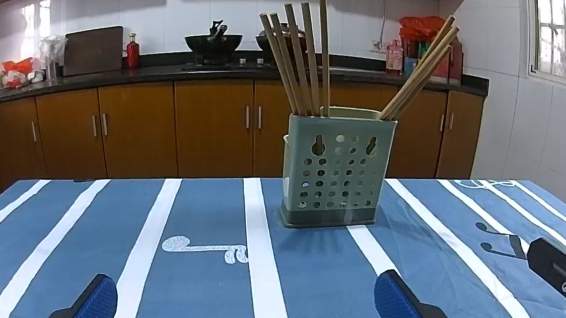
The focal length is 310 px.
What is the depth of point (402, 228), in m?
0.385
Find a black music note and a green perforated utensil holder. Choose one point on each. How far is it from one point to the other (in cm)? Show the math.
Black music note: at (486, 246), depth ≈ 33.0 cm
Green perforated utensil holder: at (335, 160), depth ≈ 35.8 cm
Gap in the image plane ≈ 25.4 cm
Depth gap = 35.8 - 33.0 = 2.8 cm
Distance = √(gap in the image plane² + depth gap²) = √(25.4² + 2.8²) = 25.6 cm
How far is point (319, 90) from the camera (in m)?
0.313
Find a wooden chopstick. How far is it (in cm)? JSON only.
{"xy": [265, 21], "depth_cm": 25.9}
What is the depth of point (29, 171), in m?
1.430
